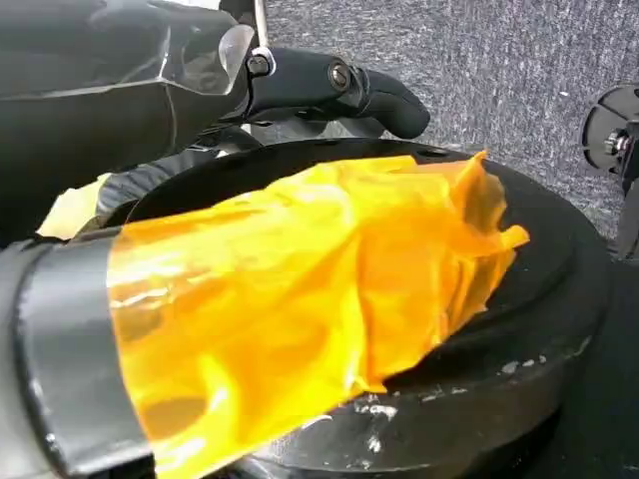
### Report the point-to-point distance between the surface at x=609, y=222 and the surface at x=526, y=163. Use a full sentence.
The surface at x=526, y=163 lies at a distance from the surface at x=609, y=222 of about 9.5 centimeters.

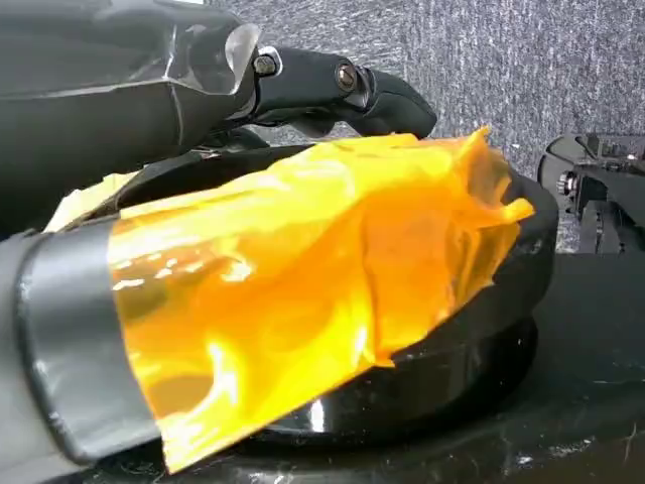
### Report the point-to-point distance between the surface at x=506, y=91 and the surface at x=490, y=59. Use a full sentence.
The surface at x=490, y=59 lies at a distance from the surface at x=506, y=91 of about 3.6 centimeters.

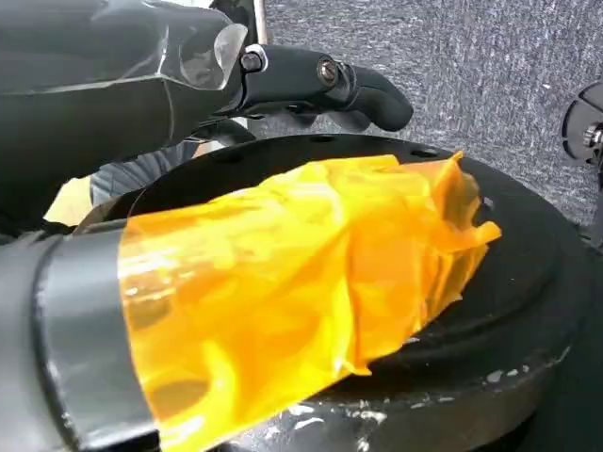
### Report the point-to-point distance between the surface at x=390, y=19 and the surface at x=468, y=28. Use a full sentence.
The surface at x=468, y=28 lies at a distance from the surface at x=390, y=19 of about 9.0 centimeters.

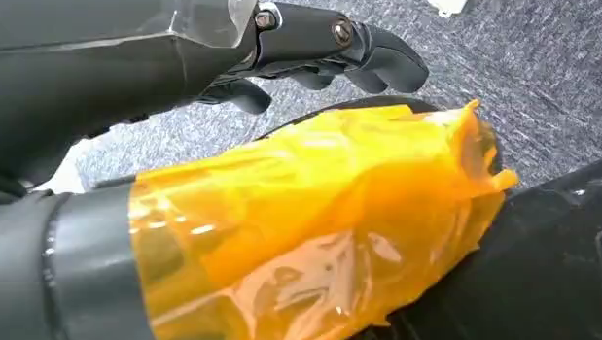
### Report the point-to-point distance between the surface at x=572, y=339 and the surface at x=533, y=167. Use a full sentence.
The surface at x=533, y=167 lies at a distance from the surface at x=572, y=339 of about 46.6 centimeters.

